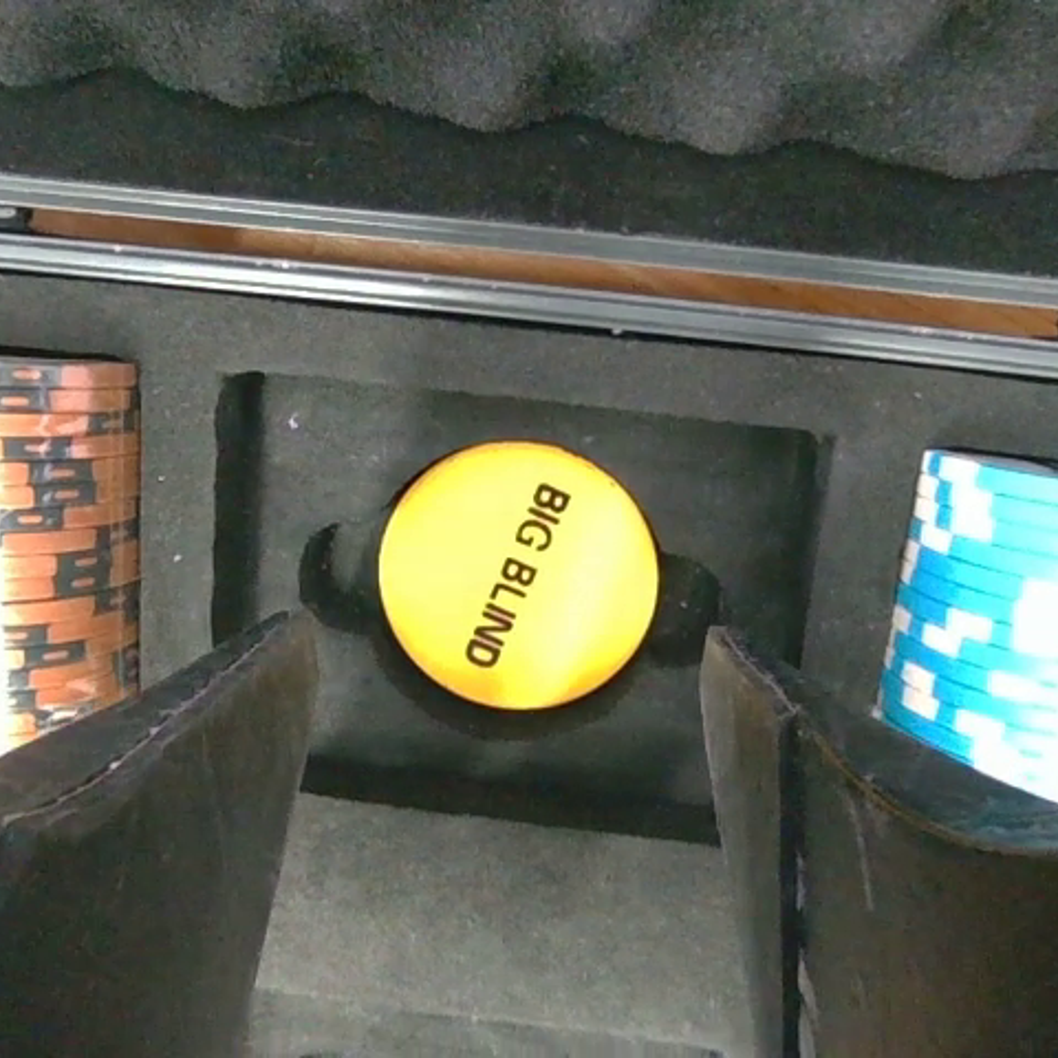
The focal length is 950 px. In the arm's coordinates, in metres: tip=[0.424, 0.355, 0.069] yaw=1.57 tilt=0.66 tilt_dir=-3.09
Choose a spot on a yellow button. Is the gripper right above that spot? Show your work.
Yellow button: pixel (514, 563)
Where the gripper would land: (510, 615)
Offset right in the image ≈ 0.001 m
Offset up in the image ≈ 0.009 m
Image right, in the arm's axes = (cos(yaw), sin(yaw)) = (cos(1.57), sin(1.57)) = (0.001, 1.000)
Image up, in the arm's axes = (-sin(yaw), cos(yaw)) = (-1.000, 0.001)
Move = offset right × image right + offset up × image up = 0.001 × (0.001, 1.000) + 0.009 × (-1.000, 0.001) = (-0.009, 0.001) m
New position = tip + move = (0.424, 0.355) + (-0.009, 0.001) = (0.415, 0.356) m
Distance to move = √((-0.009)² + 0.001²) = 0.009 m
Lined up (within 0.02 m)? 0.009 < 0.02, so yes
